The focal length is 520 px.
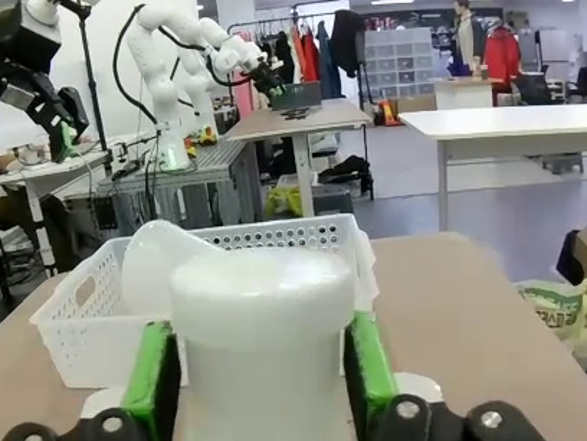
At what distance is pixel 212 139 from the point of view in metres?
2.583

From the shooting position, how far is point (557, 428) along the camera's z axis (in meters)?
0.308

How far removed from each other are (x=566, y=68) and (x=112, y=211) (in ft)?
18.375

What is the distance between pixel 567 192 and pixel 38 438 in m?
4.207

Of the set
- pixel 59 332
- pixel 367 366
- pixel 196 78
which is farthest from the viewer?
pixel 196 78

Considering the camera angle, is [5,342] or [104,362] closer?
[104,362]

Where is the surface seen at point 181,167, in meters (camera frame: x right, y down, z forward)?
(-0.479, -0.227, 2.214)

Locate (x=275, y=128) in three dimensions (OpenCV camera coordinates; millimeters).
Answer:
(-70, -368, 2085)

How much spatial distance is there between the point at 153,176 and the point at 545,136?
5.065 feet

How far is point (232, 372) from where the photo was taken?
13.3 cm

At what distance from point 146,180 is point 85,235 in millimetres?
772

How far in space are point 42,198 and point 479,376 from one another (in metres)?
2.270

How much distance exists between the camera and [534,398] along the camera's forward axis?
344 mm

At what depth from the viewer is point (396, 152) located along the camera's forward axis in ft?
16.878

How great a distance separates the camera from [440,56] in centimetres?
592.6

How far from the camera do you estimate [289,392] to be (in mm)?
136

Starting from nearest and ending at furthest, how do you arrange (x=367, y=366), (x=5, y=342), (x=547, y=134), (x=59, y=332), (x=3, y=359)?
(x=367, y=366), (x=59, y=332), (x=3, y=359), (x=5, y=342), (x=547, y=134)

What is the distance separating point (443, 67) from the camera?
235.38 inches

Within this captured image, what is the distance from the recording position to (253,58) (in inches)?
89.73

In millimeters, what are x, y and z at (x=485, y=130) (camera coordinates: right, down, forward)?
(576, -267, 1479)

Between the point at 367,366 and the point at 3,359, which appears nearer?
the point at 367,366

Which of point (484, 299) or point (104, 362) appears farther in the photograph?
point (484, 299)

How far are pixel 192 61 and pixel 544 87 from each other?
4185 mm
